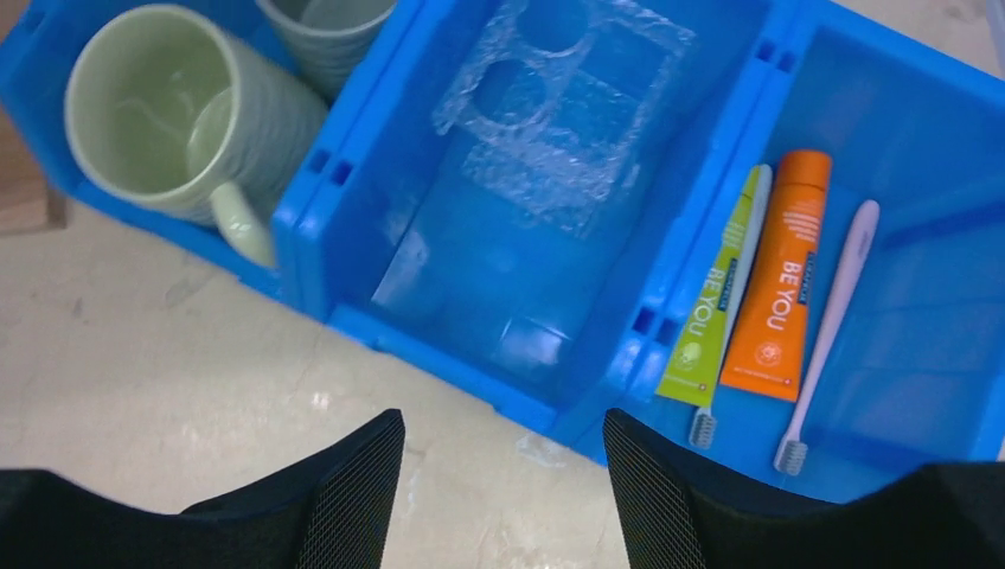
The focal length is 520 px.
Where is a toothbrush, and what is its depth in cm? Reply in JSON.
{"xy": [789, 456], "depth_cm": 30.1}
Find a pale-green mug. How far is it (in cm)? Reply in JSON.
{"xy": [193, 121], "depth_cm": 26.6}
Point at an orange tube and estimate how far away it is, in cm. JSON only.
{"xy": [762, 370], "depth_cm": 30.7}
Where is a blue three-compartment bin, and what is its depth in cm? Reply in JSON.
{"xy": [511, 273], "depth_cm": 32.4}
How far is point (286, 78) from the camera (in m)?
0.267
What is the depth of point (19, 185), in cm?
31.4
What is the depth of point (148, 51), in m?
0.244
